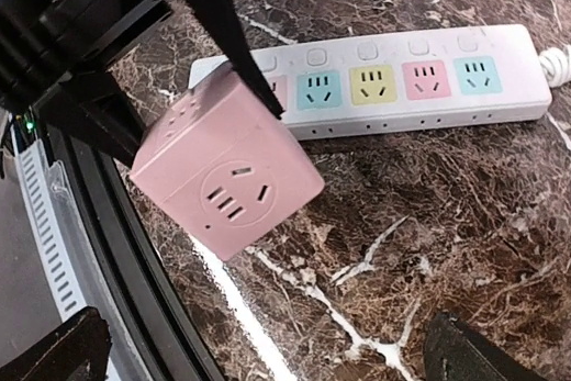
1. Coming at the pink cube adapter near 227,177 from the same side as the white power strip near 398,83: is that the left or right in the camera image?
Right
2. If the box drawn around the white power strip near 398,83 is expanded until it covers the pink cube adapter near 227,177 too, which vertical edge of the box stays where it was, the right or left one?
Right
